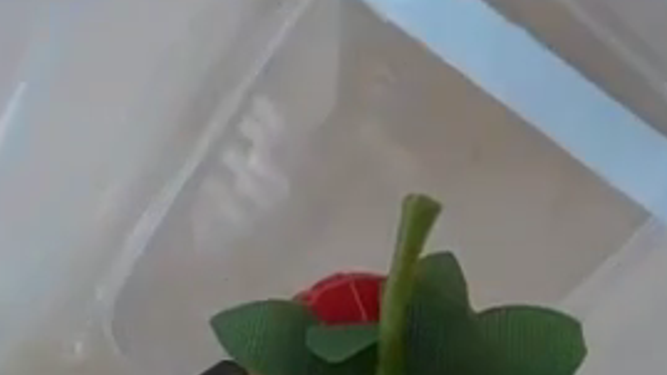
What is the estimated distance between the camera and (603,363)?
0.559 feet

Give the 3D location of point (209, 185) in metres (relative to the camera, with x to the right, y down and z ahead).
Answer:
(-0.028, 0.000, 0.179)

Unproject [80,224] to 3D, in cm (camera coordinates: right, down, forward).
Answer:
(-6.3, 0.9, 19.4)

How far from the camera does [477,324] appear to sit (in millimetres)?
96

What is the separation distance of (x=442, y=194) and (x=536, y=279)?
0.086 feet

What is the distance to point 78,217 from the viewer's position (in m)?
0.19

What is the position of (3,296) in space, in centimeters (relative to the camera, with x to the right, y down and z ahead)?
(-8.9, 2.9, 20.9)

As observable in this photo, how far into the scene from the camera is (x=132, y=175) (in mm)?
186

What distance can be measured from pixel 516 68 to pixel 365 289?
0.07 m

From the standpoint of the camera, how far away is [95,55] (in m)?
0.18

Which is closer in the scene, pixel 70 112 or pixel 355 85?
pixel 355 85

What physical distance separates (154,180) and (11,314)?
0.209ft

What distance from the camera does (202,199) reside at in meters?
0.18

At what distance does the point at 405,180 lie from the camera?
0.17m

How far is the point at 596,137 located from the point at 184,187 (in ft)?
0.29

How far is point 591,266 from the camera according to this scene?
164 mm

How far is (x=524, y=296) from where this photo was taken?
0.17 metres

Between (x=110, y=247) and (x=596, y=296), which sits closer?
(x=596, y=296)

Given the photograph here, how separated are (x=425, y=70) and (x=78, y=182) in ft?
0.29

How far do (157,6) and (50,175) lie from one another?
0.05 metres
